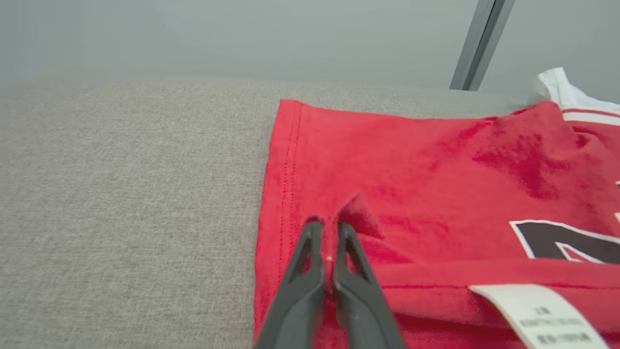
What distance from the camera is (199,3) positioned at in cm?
56.2

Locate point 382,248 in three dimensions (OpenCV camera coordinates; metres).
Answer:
(0.035, 0.036, 0.152)

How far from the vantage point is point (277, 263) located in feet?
0.482

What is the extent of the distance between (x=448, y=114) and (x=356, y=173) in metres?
0.141

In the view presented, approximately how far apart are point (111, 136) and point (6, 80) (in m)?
0.591

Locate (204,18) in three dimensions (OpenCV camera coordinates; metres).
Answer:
(-0.173, -0.255, 0.575)

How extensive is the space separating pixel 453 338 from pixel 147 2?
2.099ft

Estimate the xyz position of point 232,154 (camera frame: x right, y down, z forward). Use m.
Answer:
(-0.052, -0.013, 0.228)

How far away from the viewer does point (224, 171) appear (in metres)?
0.213

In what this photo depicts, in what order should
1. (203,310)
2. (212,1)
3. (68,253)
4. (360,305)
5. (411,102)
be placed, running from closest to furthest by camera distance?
(360,305), (203,310), (68,253), (411,102), (212,1)

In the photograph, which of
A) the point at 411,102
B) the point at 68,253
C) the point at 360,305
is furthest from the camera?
the point at 411,102

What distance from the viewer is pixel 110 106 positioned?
0.947ft

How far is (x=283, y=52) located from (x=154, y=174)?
45.4 centimetres

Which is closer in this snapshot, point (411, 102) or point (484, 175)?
point (484, 175)

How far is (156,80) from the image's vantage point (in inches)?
13.47

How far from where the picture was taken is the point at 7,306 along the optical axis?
0.460 feet

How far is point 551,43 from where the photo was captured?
0.595 metres

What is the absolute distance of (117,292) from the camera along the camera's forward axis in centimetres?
14.5

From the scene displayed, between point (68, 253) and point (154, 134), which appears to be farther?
point (154, 134)

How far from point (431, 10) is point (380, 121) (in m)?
0.424

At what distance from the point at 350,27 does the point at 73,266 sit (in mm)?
548

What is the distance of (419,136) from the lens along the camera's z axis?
0.234m

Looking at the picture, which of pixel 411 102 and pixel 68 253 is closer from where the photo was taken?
pixel 68 253
